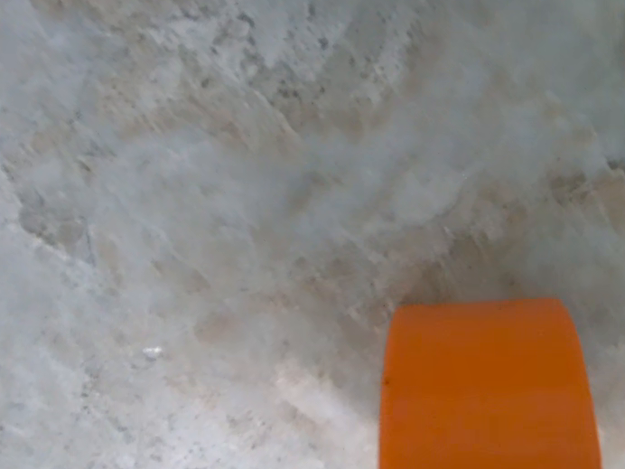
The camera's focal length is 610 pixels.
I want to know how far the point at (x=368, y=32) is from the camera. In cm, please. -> about 11.3 centimeters
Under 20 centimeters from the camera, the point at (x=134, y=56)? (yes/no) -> yes
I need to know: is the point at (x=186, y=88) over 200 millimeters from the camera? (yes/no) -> no
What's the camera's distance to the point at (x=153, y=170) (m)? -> about 0.125 meters
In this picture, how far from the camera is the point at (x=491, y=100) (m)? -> about 0.108 meters
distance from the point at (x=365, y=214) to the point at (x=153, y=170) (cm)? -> about 3.9 centimeters
